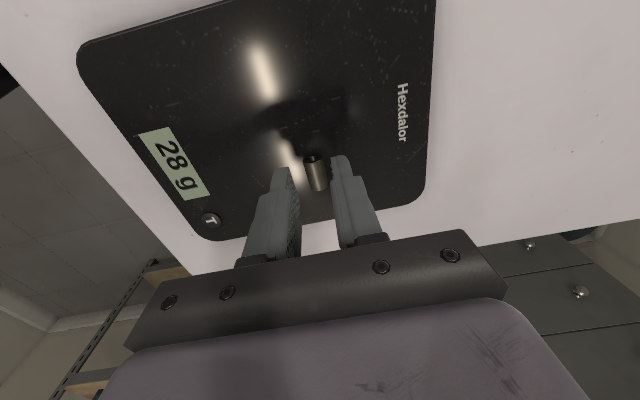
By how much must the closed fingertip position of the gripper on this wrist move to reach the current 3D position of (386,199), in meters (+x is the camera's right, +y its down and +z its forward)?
(0.064, 0.013, 0.053)

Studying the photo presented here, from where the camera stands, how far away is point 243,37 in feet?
0.437

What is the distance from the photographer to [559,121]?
18.9 cm

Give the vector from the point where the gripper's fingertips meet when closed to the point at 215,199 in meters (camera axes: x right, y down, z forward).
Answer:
(-0.087, 0.013, 0.045)

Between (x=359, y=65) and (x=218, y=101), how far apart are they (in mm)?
96

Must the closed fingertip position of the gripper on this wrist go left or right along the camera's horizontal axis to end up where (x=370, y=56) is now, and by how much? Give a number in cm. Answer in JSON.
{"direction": "right", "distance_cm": 3.5}

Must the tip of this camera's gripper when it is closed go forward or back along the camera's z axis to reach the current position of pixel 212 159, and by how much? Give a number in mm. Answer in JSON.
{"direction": "forward", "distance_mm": 24}

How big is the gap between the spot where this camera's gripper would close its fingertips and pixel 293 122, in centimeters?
4.6

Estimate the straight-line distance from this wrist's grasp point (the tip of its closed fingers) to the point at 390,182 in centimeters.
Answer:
7.8

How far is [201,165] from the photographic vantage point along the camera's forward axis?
179 millimetres

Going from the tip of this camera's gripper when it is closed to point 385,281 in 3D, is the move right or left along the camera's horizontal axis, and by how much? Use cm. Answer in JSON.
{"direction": "right", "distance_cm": 2.0}

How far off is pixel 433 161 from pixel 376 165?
61mm

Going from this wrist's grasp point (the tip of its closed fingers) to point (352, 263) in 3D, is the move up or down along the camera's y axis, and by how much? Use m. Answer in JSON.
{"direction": "down", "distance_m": 0.031}

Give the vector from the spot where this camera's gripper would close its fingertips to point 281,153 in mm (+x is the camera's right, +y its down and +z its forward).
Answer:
(-26, -23, 23)

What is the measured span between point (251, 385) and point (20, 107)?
1.397 metres

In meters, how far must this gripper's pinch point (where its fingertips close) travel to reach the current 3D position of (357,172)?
0.051

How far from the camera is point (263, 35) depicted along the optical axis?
5.24 inches

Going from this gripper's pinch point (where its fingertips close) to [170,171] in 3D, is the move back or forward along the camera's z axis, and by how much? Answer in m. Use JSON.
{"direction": "forward", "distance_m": 0.028}

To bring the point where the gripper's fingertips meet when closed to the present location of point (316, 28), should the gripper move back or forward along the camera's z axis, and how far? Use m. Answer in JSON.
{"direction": "back", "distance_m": 0.021}

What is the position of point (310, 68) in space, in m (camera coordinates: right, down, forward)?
(-0.006, -0.083, 0.144)
